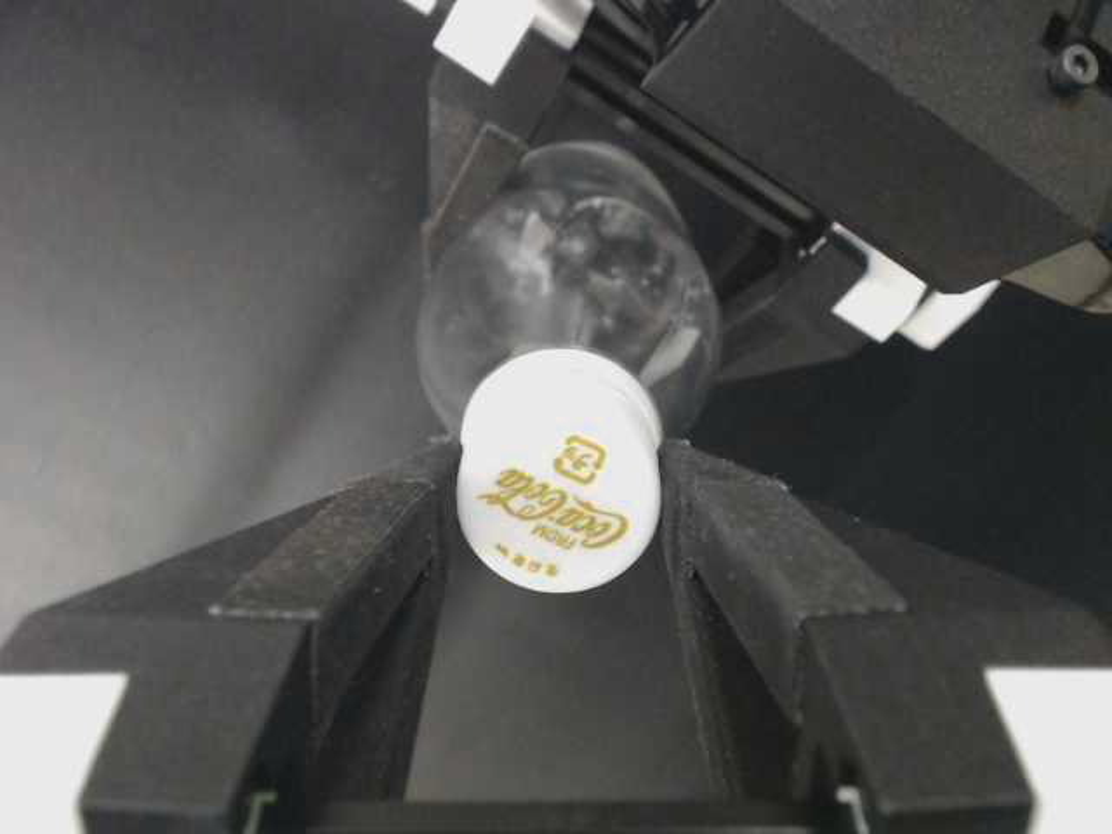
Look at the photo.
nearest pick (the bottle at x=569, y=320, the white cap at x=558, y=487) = The white cap
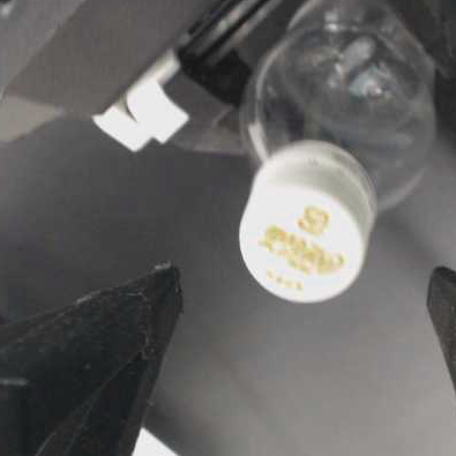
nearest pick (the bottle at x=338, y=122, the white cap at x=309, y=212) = The white cap
